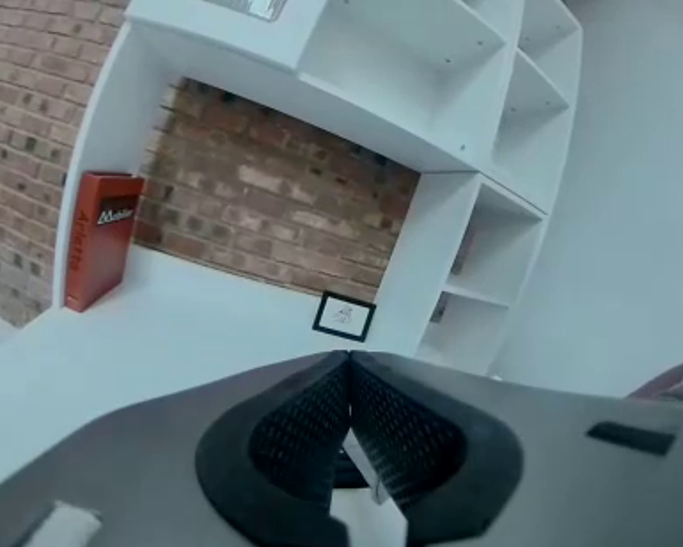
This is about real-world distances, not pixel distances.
Question: How long would a straight line from the spot at pixel (300, 240) to the spot at pixel (208, 158) be?
Answer: 336 millimeters

Question: closest to cam between the spot at pixel (435, 295) and the spot at pixel (297, 57)?
Answer: the spot at pixel (297, 57)

Question: Find the difference in distance from the camera, the spot at pixel (251, 235) versus the spot at pixel (469, 20).
Answer: 323 millimeters

Question: Tell me how far into the scene the spot at pixel (231, 57) sits, measured from the camera.
Answer: 322 millimeters

Question: What is the true 3D distance from the spot at pixel (469, 20) to the spot at pixel (251, 235)?
Answer: 760 millimeters

Question: Estimate how far from the lens the spot at pixel (208, 158) is.
Answer: 608 millimeters

Question: Give me the range from the camera to the spot at pixel (300, 240).
Answer: 751 millimeters

